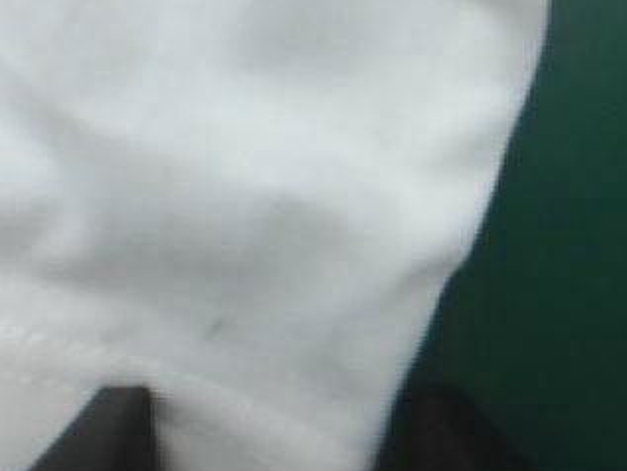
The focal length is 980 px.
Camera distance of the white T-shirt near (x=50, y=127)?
4.1 in
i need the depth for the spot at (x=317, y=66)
4.0 in
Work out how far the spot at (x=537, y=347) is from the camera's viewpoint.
4.4 in
